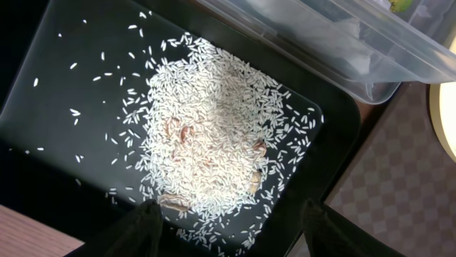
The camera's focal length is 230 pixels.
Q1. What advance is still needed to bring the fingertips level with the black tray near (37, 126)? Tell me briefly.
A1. 10.6 centimeters ahead.

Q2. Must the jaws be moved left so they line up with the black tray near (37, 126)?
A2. Yes.

